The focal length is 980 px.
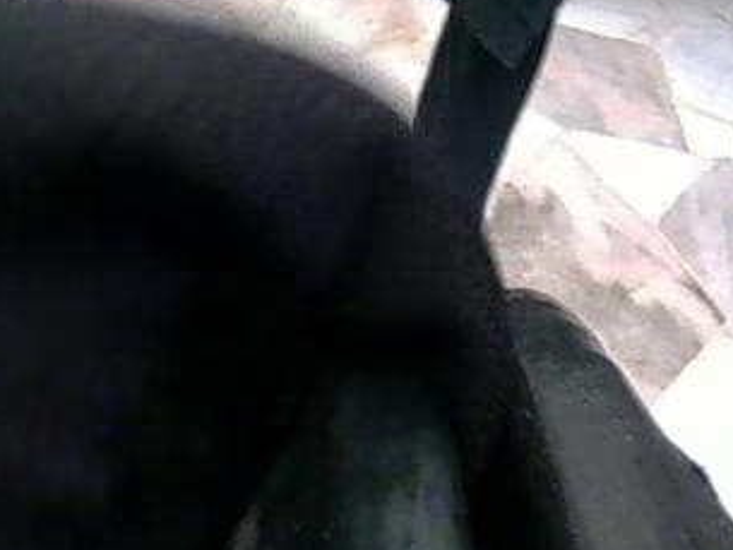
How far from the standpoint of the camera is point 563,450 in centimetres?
6.1

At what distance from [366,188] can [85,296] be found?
0.021 metres

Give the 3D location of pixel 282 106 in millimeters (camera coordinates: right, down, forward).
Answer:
(-5, -10, 61)

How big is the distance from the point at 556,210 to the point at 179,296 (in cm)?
114.3

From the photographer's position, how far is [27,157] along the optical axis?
0.061m

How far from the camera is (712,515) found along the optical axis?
0.200ft

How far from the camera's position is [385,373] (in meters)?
0.065

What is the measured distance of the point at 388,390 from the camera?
6.3 centimetres

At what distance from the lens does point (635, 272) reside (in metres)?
1.120

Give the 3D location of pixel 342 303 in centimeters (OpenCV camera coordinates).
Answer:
(-0.2, 0.2, 6.6)

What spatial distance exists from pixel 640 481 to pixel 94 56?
4.3 centimetres

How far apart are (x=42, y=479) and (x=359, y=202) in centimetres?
3.0

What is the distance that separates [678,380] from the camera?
1.012 metres

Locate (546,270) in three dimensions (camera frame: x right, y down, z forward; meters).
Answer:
(0.202, -0.004, 1.105)

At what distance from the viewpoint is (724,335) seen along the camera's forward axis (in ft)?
3.507

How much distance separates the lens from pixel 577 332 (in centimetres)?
7.5
